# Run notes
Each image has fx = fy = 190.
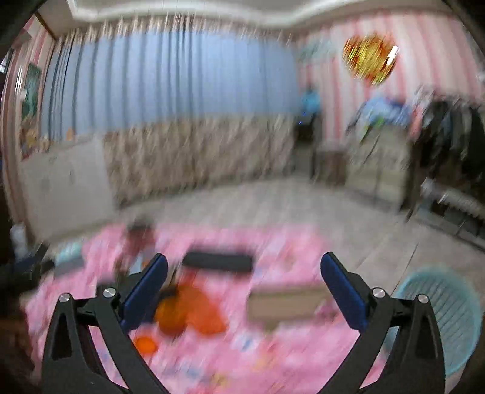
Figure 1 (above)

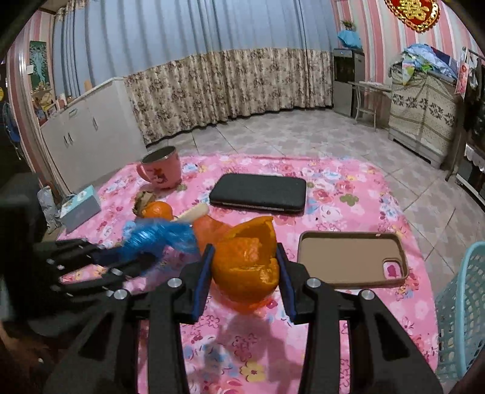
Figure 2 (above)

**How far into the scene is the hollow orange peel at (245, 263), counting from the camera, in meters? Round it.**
0.1 m

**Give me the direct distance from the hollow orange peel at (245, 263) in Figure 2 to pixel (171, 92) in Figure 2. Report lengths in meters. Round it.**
2.3 m

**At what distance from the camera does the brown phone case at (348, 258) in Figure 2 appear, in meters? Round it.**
0.2 m

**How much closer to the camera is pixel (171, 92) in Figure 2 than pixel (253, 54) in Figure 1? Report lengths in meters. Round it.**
0.4 m

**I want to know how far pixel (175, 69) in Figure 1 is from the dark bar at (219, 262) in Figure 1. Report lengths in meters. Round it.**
2.4 m

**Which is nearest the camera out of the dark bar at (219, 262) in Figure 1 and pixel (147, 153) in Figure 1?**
The dark bar at (219, 262) in Figure 1

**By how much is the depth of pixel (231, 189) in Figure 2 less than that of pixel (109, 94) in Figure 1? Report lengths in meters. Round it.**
1.2 m

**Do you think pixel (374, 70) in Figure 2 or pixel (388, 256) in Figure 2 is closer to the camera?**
Pixel (388, 256) in Figure 2

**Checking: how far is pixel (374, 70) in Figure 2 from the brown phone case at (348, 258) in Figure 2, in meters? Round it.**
2.8 m

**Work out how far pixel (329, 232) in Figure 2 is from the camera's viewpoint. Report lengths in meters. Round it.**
0.2 m

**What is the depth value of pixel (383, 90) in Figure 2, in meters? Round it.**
1.4 m

